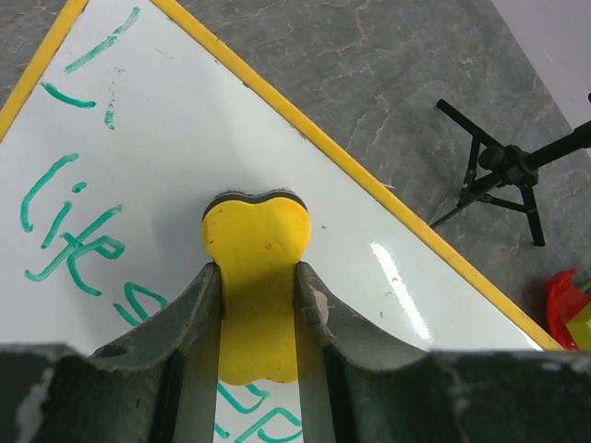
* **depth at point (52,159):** 0.141 metres
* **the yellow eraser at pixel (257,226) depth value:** 0.135 metres
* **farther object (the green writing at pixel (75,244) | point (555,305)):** point (555,305)
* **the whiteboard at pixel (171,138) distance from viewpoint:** 0.142 metres
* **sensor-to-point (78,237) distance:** 0.147 metres
